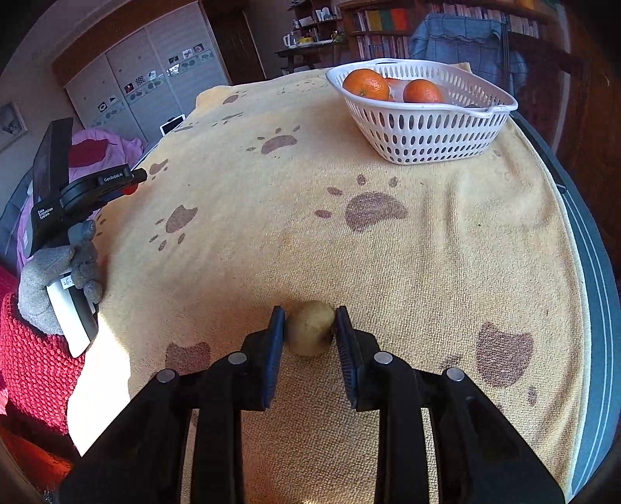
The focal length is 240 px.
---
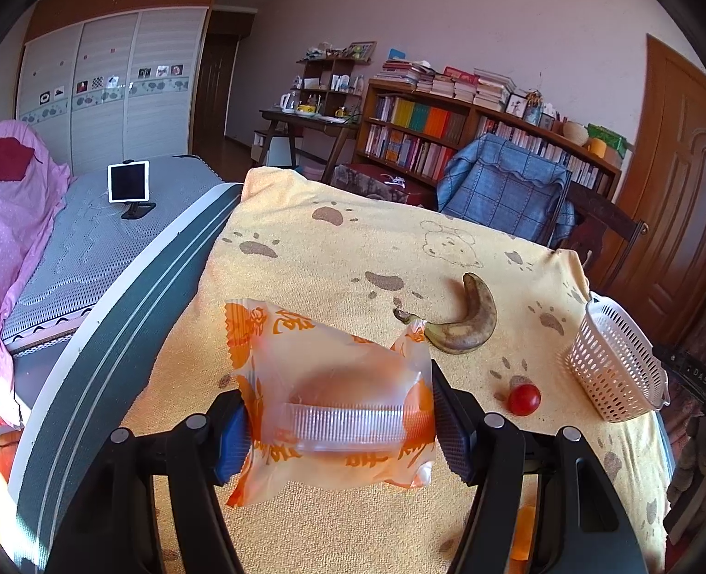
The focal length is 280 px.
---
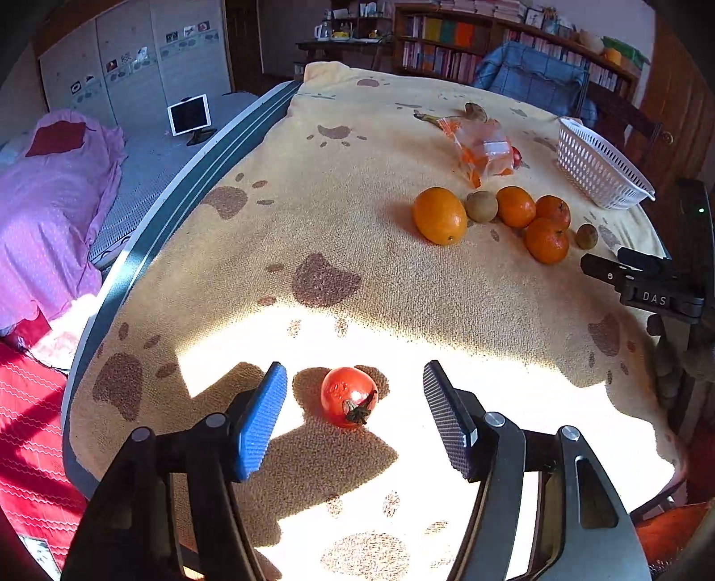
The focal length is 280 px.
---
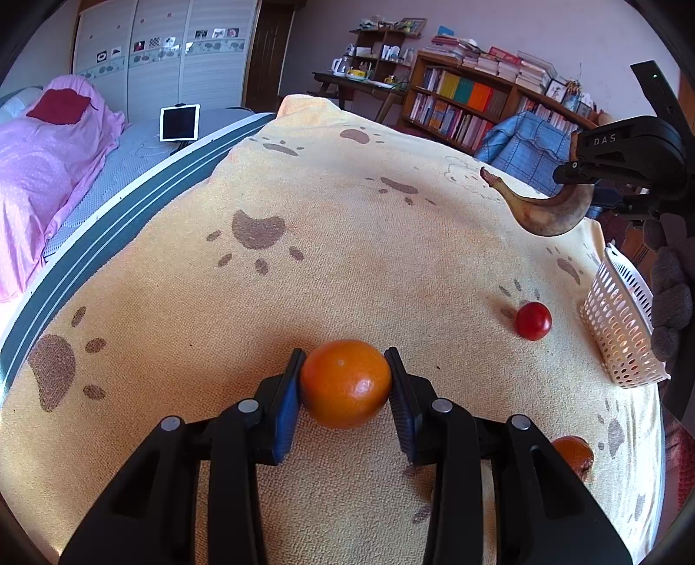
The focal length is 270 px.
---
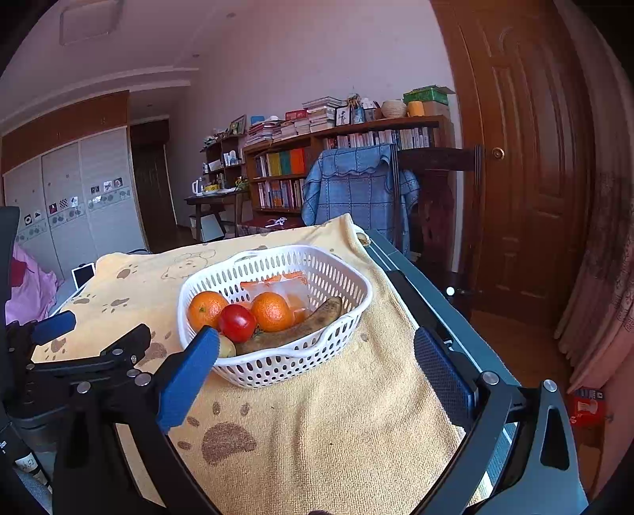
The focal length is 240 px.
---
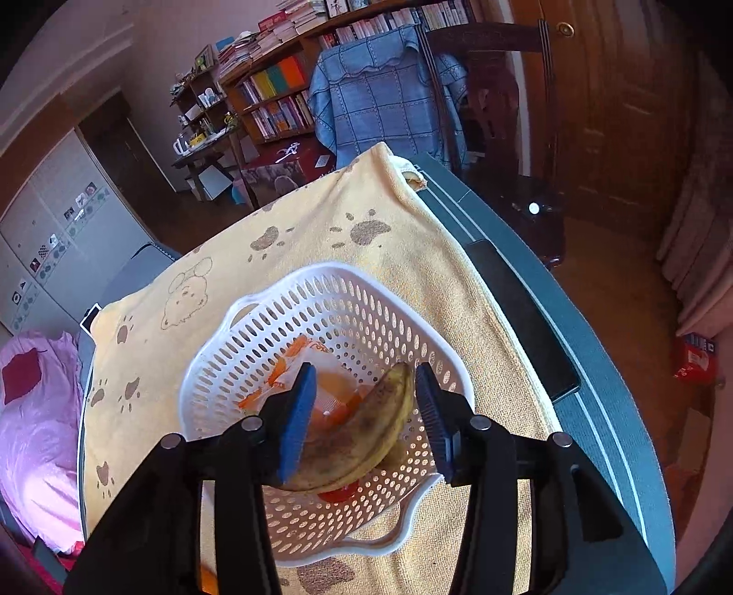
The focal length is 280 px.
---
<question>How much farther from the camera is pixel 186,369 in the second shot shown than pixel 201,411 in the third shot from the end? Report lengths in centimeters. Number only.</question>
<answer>6.6</answer>
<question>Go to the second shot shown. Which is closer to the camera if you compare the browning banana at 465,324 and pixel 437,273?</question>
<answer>browning banana at 465,324</answer>
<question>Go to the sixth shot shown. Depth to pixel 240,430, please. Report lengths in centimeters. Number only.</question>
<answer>7.2</answer>
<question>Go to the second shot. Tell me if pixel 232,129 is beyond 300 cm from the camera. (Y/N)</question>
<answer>Y</answer>
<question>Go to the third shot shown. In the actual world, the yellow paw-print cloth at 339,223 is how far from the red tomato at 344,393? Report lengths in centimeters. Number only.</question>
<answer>13.2</answer>
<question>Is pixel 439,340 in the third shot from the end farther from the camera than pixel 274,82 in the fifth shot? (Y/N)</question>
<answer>N</answer>
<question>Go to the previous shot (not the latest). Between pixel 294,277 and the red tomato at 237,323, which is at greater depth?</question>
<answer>pixel 294,277</answer>
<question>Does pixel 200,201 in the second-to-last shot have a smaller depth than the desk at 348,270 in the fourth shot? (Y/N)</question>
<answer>N</answer>
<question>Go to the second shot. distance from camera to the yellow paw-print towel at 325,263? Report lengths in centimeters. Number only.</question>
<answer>31.0</answer>
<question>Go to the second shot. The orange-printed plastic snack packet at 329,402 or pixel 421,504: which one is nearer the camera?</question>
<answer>orange-printed plastic snack packet at 329,402</answer>
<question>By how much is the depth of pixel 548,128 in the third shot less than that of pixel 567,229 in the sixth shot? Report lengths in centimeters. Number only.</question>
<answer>68.1</answer>
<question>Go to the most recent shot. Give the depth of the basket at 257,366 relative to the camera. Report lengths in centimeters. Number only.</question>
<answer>21.5</answer>
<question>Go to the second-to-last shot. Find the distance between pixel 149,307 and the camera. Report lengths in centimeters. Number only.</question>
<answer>31.2</answer>
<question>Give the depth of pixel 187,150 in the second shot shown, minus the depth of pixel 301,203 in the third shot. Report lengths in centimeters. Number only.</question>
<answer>245.3</answer>
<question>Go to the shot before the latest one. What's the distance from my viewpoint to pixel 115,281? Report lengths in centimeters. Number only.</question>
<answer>41.3</answer>
